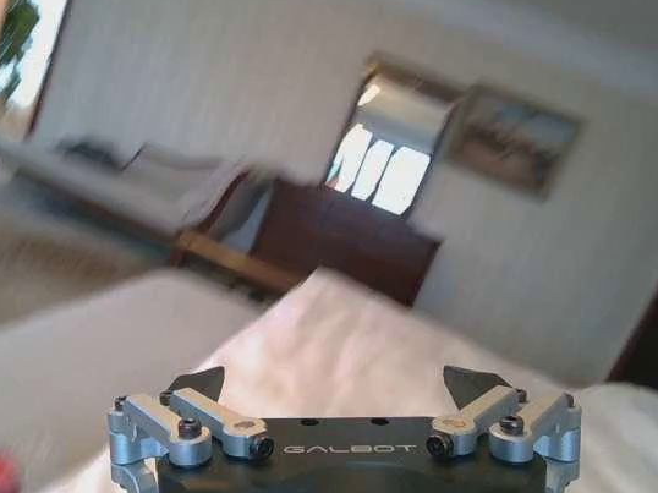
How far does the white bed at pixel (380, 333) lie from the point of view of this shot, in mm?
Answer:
About 1313 mm from the camera.
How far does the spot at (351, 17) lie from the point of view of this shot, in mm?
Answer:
About 3536 mm from the camera.
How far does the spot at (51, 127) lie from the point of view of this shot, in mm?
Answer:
About 3812 mm from the camera.
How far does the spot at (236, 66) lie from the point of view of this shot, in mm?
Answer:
About 3646 mm from the camera.
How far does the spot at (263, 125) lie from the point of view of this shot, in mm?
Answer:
About 3667 mm from the camera.
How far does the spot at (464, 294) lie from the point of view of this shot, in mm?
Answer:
About 3631 mm from the camera.
